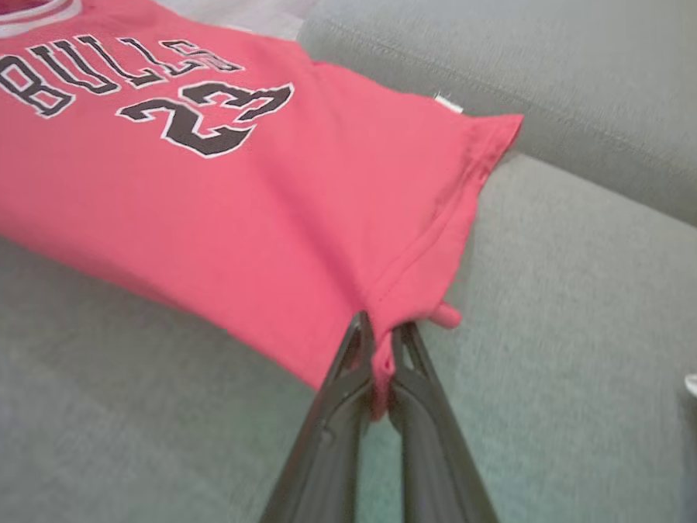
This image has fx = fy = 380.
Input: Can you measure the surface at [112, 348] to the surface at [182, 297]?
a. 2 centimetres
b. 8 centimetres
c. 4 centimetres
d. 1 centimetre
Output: c
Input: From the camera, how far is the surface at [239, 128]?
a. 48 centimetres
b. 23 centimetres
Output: b
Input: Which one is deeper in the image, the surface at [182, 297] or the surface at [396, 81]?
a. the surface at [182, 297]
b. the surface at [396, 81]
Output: b
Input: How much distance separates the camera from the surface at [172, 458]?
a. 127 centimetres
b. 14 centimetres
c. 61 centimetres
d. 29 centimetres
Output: b
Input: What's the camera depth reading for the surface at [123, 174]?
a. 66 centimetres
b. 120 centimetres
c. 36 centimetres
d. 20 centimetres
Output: d
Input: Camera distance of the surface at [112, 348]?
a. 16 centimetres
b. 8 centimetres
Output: a
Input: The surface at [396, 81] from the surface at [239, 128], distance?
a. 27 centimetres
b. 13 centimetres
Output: a
